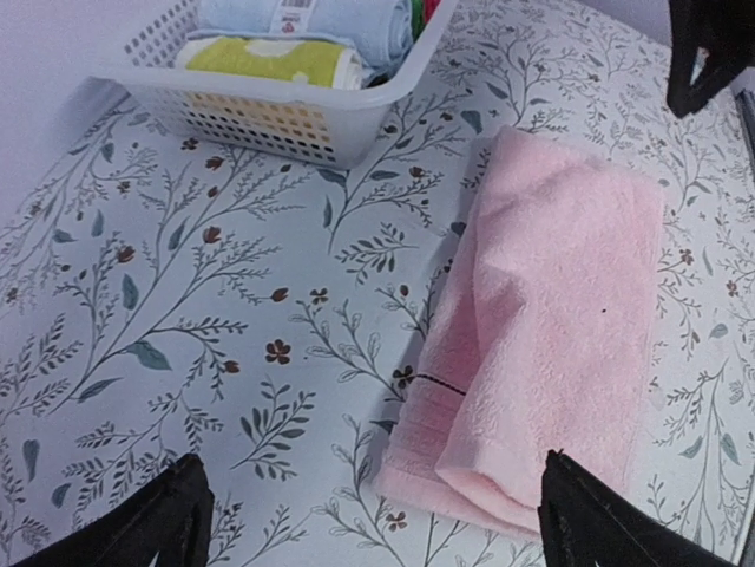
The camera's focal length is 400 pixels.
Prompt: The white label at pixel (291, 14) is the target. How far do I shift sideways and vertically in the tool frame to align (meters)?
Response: 0.061m to the left, 0.154m up

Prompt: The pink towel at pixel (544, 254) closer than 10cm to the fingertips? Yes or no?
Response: No

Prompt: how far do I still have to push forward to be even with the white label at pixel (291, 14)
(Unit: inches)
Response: 9.6in

